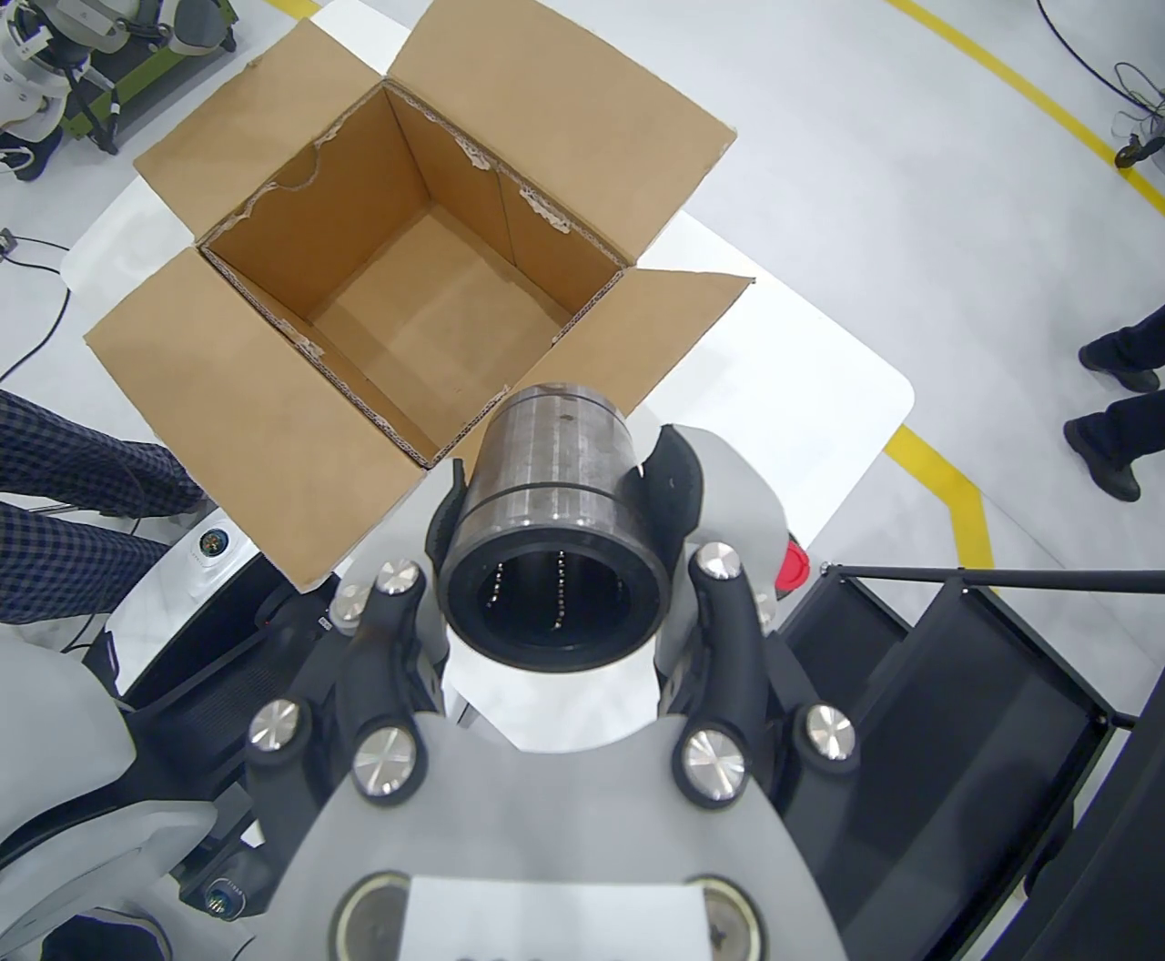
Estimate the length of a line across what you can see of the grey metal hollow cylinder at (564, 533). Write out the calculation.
Real span ≈ 4.9 cm
Edges: (464, 498), (665, 568)
Span in the image = √((665 − 464)² + (568 − 498)²) = 213 px
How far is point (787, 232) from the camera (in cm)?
118.3
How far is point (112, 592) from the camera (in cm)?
72.1
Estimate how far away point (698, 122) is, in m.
0.316
